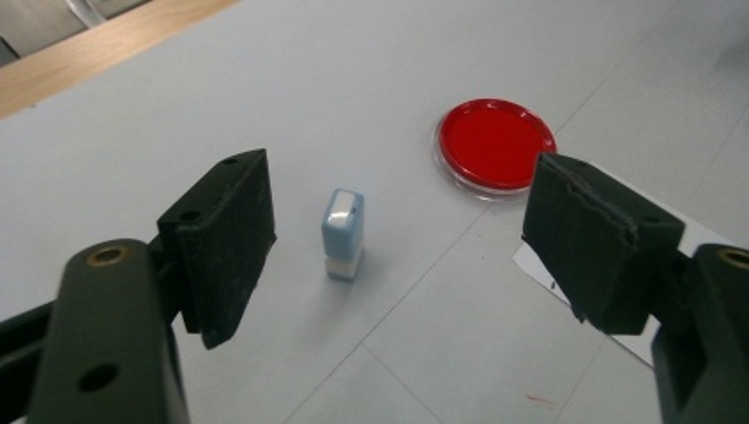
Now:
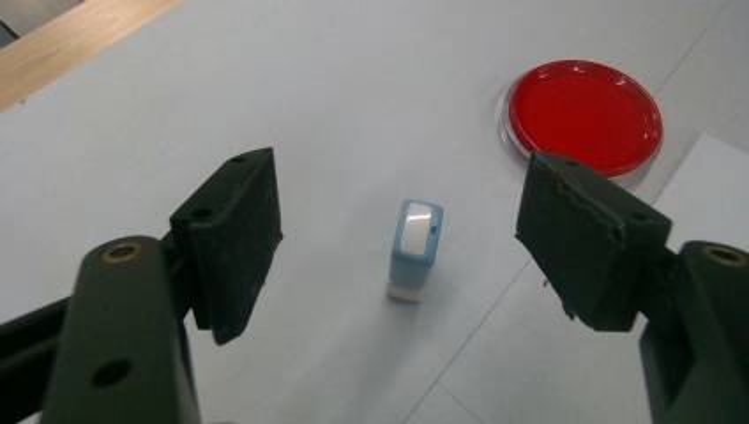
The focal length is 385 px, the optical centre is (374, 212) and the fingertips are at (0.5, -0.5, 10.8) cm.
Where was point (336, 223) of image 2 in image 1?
[293, 217]
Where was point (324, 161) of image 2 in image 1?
[287, 169]
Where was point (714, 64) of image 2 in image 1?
[605, 109]
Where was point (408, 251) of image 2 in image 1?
[334, 225]
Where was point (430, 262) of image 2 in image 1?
[350, 233]
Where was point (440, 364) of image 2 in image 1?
[365, 330]
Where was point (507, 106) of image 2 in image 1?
[439, 134]
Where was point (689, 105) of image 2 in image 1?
[583, 139]
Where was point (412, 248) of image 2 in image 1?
[337, 222]
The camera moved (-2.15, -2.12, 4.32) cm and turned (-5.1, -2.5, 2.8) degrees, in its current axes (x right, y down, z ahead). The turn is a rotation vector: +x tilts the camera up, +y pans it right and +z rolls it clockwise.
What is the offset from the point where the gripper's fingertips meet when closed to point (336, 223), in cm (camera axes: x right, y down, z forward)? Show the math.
Match in image 1: (293, 217)
Lens distortion: small
Without the rotation = (293, 217) rotated by (5.1, 2.5, -2.8) degrees = (310, 186)
Shift in y = 186 - 223 = -37 px
Pixels from centre = 186 - 212 = -26 px
Depth = (focal length · move down - pixels from centre · move ahead) / shift = (385 · (-2.12) - (-26) · 4.32) / (-37) = (-816.2 - (-112.32)) / (-37) = -703.88 / (-37) = 19.0 cm
Right of the camera = (x - centre x) · depth / focal length = (336 - 374) · 19.0 / 385 = -1.9 cm
Down from the camera = (y - centre y) · depth / focal length = (223 - 212) · 19.0 / 385 = 0.5 cm
From the fingertips = (right, down, depth) - fingertips = (-1.9, 0.5, 19.0) - (0.5, -0.5, 10.8) = (-2.4, 1.0, 8.2) cm
Between the fingers? no
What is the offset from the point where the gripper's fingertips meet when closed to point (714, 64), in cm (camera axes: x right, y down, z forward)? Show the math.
Match in image 1: (605, 109)
Lens distortion: small
Without the rotation = (605, 109) rotated by (5.1, 2.5, -2.8) degrees = (629, 55)
Shift in x = 629 - 714 = -85 px
Pixels from centre = 629 - 374 = 255 px
Depth = (focal length · move right - pixels from centre · move ahead) / shift = (385 · (-2.15) - 255 · 4.32) / (-85) = (-827.75 - 1101.6) / (-85) = -1929.35 / (-85) = 22.7 cm
Right of the camera ≈ 20.2 cm
Down from the camera ≈ -8.8 cm
From the fingertips = (right, down, depth) - fingertips = (20.2, -8.8, 22.7) - (0.5, -0.5, 10.8) = (19.7, -8.3, 11.9) cm
Between the fingers? no
